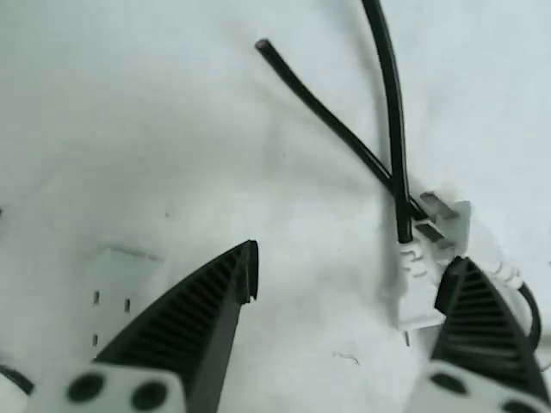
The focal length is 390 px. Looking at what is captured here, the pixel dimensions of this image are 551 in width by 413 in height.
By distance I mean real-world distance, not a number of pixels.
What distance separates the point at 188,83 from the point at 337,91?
0.183 ft

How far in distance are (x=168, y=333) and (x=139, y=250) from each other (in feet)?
0.328

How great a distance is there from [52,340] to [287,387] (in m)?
0.131

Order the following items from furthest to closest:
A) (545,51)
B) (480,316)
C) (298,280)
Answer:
1. (298,280)
2. (545,51)
3. (480,316)

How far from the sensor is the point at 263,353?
0.683 ft

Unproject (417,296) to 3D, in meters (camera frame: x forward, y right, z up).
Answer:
(0.173, 0.065, -0.042)

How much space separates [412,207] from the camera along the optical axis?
0.518 ft

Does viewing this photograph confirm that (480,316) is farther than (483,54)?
No

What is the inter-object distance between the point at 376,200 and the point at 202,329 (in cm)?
9.8

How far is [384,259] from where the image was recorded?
0.176 meters

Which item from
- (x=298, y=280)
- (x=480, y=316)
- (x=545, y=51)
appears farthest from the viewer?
(x=298, y=280)

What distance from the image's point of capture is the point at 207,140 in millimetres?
157

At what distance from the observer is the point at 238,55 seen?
0.463 feet

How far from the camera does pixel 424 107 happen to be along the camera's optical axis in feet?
0.476

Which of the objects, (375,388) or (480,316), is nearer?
(480,316)

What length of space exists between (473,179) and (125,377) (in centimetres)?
14.2

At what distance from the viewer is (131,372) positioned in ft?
0.247

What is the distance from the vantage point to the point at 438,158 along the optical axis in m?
0.154

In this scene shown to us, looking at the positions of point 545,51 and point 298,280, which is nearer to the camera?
point 545,51

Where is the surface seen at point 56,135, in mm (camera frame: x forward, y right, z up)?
(161, -88, 27)

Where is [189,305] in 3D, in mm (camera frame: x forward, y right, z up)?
(100, -21, -27)

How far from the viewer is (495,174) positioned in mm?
155

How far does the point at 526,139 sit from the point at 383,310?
0.316ft
